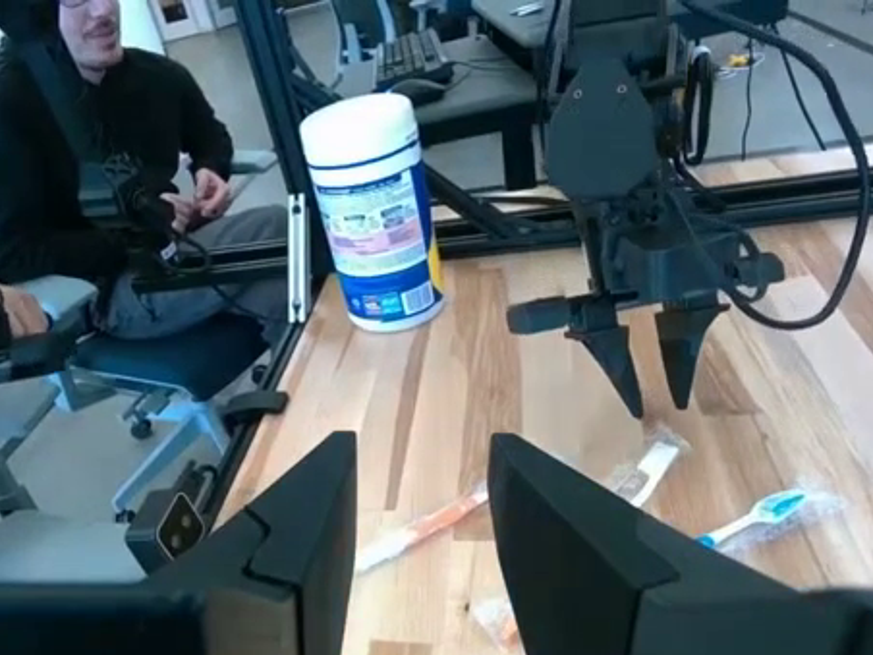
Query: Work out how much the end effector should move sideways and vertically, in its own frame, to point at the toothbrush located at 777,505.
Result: 24.1 cm to the right, 16.6 cm down
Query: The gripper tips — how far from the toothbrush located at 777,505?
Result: 37.0 cm
